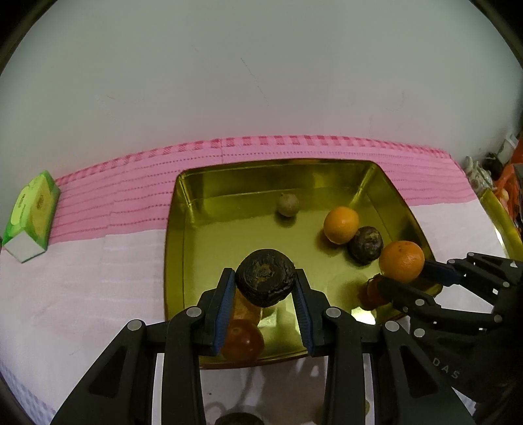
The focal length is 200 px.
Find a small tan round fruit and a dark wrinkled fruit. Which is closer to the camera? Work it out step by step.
Small tan round fruit: pixel (288, 204), depth: about 20.3 cm
Dark wrinkled fruit: pixel (265, 282), depth: about 10.5 cm
Comparison: 10.5 < 20.3
Answer: dark wrinkled fruit
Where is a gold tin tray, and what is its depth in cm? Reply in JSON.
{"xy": [203, 248], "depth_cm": 19.3}
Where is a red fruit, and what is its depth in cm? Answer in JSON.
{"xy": [243, 340], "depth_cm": 10.1}
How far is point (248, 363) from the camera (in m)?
0.10
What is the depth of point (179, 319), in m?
0.07
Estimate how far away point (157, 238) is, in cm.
19.4
